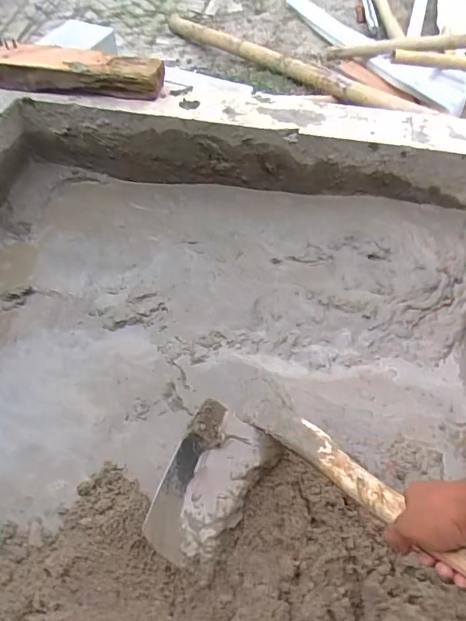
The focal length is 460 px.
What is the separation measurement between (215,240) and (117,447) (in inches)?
19.59

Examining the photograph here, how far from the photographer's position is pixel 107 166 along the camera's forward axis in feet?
3.90

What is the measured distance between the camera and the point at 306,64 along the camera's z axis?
253.2 cm

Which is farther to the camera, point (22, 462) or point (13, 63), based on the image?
point (13, 63)

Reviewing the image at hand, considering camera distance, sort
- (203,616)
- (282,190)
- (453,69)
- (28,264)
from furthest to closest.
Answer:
(453,69) > (282,190) > (28,264) > (203,616)

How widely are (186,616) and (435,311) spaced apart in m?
0.70

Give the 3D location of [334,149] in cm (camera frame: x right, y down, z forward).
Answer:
(22.1, -35.2, 103.0)

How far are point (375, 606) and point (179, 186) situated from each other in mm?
966

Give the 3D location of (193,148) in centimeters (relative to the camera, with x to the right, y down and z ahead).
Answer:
(-9.1, -37.6, 108.4)

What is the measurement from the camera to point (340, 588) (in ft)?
1.93

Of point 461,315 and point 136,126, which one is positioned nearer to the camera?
point 461,315

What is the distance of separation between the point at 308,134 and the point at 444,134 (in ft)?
0.98

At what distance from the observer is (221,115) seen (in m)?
1.05

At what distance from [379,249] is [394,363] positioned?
25.7 cm

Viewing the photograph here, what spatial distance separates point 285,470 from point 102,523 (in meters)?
0.28

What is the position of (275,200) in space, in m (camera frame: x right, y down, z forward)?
(0.101, -0.263, 1.122)

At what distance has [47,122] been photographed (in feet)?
3.70

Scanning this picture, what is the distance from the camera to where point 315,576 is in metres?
0.60

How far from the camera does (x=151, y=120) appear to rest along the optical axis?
1.06 meters

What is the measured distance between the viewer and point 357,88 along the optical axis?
7.214ft

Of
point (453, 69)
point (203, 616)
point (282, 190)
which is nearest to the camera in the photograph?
point (203, 616)

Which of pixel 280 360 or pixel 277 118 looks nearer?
pixel 280 360

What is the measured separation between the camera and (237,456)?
2.182 ft
